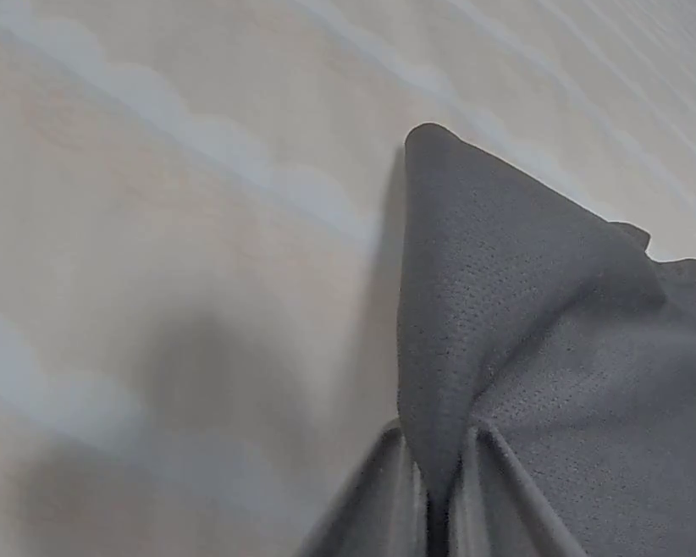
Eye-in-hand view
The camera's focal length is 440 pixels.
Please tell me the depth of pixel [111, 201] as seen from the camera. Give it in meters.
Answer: That's 0.105 m.
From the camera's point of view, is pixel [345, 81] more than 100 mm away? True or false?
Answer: true
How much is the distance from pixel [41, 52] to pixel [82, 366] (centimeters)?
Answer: Approximately 8.6 cm.
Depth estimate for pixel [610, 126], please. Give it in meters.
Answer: It's roughly 0.225 m from the lens.
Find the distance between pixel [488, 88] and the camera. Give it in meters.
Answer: Depth: 0.181 m.
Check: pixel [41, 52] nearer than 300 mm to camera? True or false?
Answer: true
